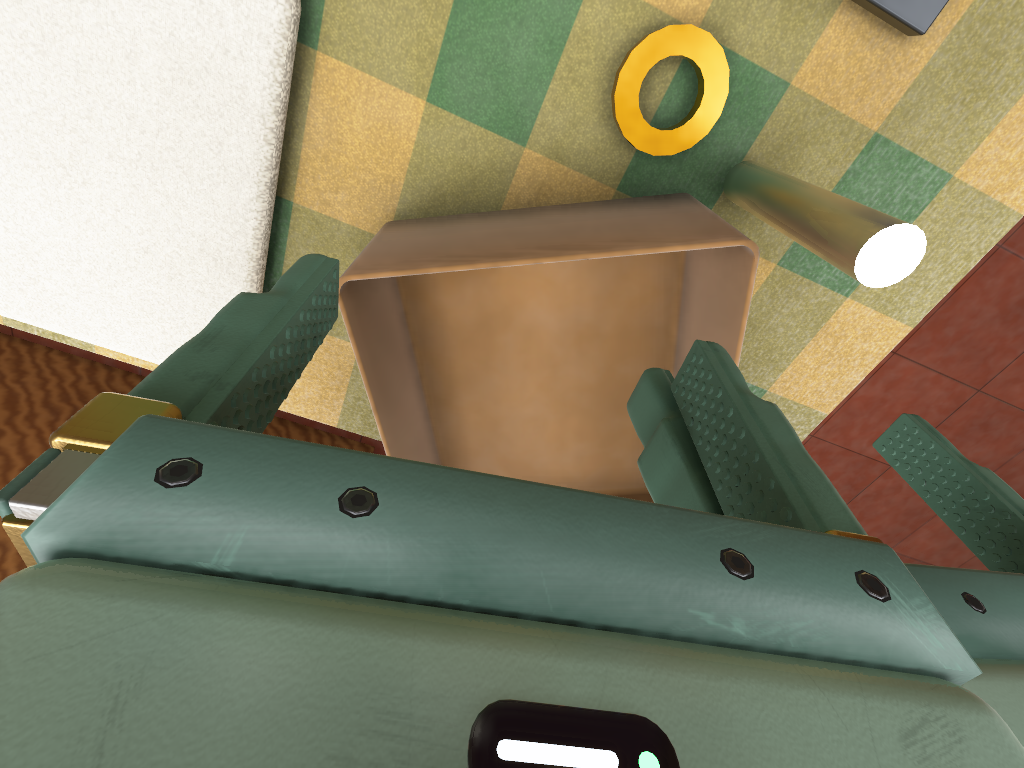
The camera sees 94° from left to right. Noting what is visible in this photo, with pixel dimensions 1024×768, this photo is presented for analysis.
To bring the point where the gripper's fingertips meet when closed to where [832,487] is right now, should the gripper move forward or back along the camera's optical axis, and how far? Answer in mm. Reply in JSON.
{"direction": "back", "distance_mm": 46}

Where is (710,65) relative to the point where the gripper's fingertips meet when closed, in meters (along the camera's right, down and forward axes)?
(0.134, -0.201, 0.178)

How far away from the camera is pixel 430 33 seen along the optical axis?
33.3 centimetres

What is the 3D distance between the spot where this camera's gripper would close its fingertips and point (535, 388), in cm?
34.0

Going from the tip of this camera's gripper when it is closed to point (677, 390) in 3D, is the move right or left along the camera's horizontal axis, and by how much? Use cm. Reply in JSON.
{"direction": "right", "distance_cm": 5.2}

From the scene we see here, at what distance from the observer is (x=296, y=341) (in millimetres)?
116

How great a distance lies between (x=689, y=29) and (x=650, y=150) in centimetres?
7.4

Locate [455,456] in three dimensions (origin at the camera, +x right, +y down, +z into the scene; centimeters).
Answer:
(-6.4, 8.2, 54.3)

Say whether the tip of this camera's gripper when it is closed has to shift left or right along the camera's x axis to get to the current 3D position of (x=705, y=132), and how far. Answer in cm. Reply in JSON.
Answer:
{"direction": "right", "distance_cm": 14.0}

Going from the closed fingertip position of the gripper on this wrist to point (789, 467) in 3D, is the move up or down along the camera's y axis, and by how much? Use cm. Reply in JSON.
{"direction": "down", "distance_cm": 3.6}

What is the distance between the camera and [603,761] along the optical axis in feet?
0.136

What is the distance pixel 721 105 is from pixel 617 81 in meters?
0.077

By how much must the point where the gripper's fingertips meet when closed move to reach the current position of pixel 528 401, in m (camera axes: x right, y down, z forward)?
(0.015, 0.036, 0.348)

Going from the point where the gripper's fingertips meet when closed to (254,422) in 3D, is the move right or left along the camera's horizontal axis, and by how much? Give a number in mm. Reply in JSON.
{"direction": "left", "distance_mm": 55}

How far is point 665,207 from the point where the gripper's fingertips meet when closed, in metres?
0.255

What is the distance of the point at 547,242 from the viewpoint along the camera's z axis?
0.310 m

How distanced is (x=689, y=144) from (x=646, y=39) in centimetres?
7.6

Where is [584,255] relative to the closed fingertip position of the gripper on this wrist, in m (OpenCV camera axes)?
(0.041, -0.059, 0.134)

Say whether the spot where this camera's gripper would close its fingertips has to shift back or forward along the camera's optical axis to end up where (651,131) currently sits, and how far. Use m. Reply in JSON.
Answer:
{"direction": "forward", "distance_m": 0.201}

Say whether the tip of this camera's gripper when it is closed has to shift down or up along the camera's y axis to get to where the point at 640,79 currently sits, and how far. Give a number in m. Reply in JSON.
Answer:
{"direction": "up", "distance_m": 0.194}
